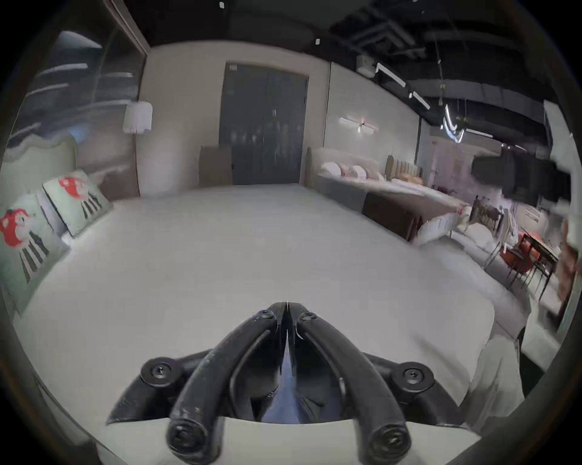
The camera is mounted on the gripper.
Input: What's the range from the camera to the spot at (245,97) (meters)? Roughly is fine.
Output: 2.1
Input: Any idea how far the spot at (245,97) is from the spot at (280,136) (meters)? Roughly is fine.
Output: 0.9
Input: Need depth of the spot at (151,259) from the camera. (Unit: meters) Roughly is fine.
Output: 0.4
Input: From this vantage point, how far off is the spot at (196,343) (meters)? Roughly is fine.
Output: 0.2
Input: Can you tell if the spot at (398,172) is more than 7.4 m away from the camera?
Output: No.
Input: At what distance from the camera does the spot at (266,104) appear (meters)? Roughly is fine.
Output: 2.3
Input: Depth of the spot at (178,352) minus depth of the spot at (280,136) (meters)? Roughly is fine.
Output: -2.4
